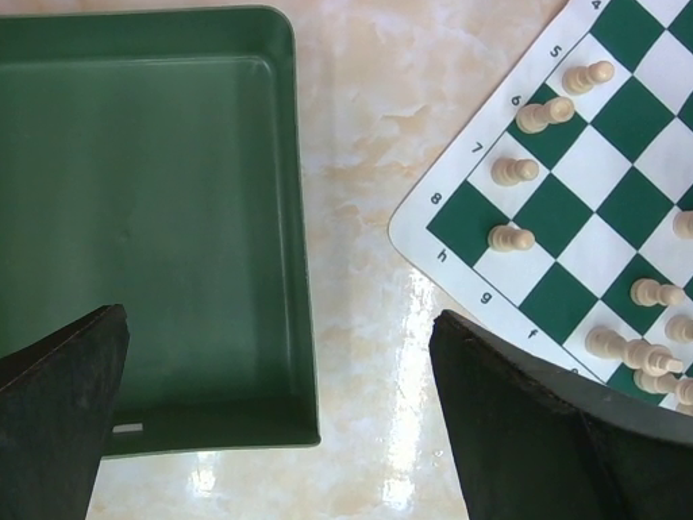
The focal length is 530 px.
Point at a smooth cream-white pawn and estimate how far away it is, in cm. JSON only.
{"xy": [505, 238], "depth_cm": 29.2}
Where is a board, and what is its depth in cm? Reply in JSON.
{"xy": [611, 187], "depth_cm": 31.1}
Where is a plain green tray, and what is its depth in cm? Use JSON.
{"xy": [77, 164], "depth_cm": 28.4}
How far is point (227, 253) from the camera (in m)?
0.294
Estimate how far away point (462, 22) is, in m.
0.300
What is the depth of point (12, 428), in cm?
8.8
